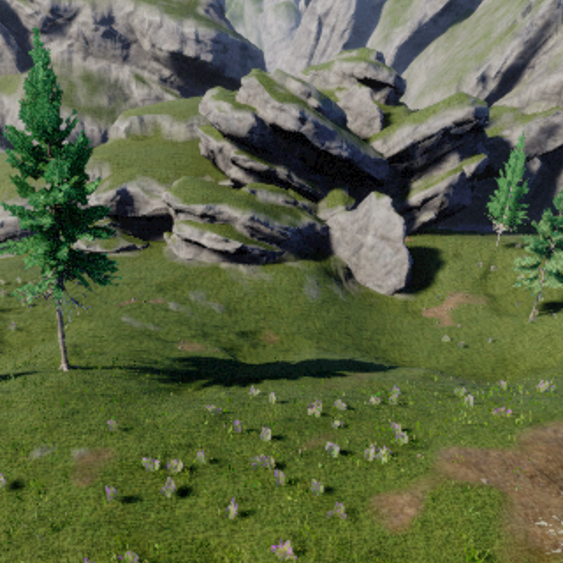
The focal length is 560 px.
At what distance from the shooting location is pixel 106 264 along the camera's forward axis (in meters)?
27.1

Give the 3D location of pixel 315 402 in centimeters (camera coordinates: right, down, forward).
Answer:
(158, 582, 2641)

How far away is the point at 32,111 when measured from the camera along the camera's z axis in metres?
25.5

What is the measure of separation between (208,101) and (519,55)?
4287cm

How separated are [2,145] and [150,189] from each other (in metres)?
35.2

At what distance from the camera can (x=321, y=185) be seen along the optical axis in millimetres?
59542

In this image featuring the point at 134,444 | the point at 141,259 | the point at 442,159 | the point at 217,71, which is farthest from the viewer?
the point at 217,71

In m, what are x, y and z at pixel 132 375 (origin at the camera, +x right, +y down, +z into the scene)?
(-8.08, 5.14, 29.46)

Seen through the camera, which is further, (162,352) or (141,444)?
(162,352)

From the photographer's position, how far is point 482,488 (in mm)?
18438

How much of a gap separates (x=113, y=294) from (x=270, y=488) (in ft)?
90.1

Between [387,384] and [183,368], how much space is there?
11.9 m

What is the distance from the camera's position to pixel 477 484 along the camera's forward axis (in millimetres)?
18598

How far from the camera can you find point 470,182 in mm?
64395

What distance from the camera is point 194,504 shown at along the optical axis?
18.1 m

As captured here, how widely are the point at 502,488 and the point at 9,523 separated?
639 inches

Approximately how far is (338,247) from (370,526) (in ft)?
136

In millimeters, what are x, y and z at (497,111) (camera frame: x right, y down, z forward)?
(24736, -18992, 72198)

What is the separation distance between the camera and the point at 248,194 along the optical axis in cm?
5453

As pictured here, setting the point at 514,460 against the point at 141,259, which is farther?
the point at 141,259

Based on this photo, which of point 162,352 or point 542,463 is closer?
point 542,463

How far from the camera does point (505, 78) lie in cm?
7779

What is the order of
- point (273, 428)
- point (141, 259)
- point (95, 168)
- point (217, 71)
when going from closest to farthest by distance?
point (273, 428)
point (141, 259)
point (95, 168)
point (217, 71)
